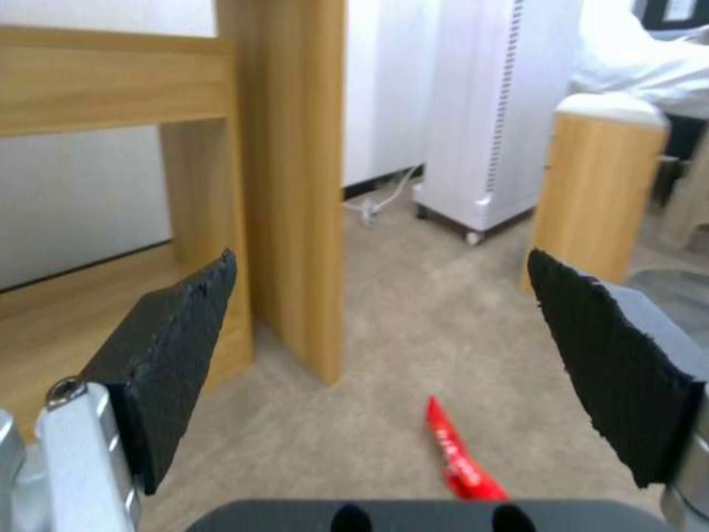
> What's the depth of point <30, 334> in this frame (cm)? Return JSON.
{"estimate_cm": 64.6}
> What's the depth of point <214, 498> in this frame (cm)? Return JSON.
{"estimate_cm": 55.3}
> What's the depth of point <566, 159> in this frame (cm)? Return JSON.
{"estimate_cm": 90.0}
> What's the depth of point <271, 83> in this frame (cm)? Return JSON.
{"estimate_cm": 64.3}
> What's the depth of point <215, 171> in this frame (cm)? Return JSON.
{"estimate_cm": 65.4}
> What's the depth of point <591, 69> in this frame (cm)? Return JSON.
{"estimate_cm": 189.7}
